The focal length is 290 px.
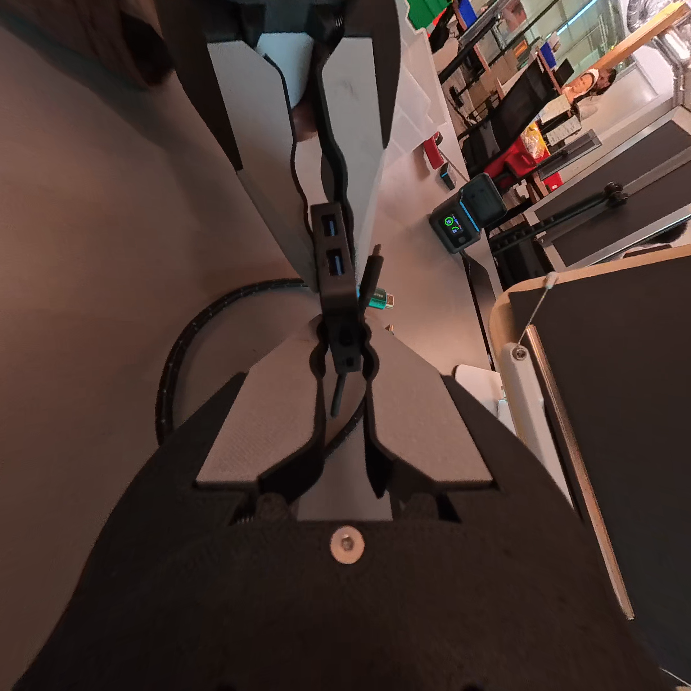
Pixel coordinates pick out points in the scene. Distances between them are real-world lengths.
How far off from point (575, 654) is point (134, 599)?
0.206 feet

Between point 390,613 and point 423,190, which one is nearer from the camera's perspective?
point 390,613

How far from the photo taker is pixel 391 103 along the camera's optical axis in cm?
13.1

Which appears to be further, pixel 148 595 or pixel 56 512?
pixel 56 512

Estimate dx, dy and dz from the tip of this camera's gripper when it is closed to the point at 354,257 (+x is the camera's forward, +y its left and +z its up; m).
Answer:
(-0.006, -0.005, 0.031)

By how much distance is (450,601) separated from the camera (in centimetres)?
4.3

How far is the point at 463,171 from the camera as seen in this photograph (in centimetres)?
72.1

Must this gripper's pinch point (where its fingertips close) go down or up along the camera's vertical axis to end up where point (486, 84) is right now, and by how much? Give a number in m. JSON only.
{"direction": "up", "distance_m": 4.018}

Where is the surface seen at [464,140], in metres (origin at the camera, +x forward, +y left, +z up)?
(2.391, -0.978, 1.687)

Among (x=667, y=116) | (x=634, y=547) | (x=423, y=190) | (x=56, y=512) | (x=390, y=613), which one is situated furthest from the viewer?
(x=667, y=116)

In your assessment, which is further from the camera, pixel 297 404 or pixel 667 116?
pixel 667 116

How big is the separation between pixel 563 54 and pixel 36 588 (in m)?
7.689

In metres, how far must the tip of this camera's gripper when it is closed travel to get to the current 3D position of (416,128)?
0.281

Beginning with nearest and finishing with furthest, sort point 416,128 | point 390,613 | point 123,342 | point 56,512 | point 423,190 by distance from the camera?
point 390,613, point 56,512, point 123,342, point 416,128, point 423,190

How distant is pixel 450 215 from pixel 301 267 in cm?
38.2

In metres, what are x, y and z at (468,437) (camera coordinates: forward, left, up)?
(0.074, -0.031, -0.023)

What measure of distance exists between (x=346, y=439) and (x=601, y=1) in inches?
308.98

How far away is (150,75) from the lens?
198 mm

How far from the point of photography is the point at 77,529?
113 mm

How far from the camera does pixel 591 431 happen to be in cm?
23.2

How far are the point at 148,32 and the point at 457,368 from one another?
39.6cm

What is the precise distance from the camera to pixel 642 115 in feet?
16.296

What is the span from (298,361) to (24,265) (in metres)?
0.134

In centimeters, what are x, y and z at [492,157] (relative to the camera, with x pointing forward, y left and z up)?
(212.8, -107.9, 138.1)

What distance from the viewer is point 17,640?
9.7 centimetres

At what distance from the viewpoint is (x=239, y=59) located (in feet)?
0.363

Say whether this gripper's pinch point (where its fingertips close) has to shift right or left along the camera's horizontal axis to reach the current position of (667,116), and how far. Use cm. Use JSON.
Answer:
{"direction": "right", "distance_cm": 65.5}
